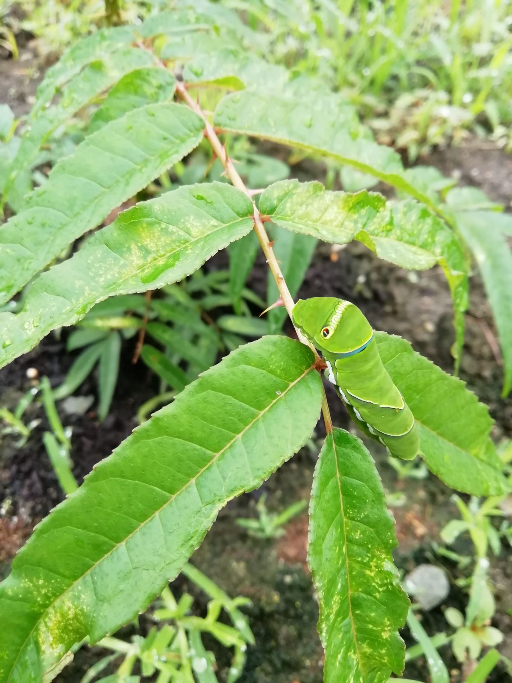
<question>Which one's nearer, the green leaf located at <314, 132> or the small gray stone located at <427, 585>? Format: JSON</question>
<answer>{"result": "green leaf"}</answer>
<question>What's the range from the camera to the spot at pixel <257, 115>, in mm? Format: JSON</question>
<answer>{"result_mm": 130}</answer>
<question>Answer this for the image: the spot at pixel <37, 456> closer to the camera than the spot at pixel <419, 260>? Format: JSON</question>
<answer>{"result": false}</answer>
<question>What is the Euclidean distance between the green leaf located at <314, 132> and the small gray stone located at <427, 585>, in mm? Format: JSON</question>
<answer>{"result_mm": 141}</answer>
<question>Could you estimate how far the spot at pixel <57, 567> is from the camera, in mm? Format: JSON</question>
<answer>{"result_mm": 88}</answer>
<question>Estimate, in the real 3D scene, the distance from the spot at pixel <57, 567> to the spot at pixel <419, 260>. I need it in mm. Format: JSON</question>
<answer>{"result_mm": 84}</answer>
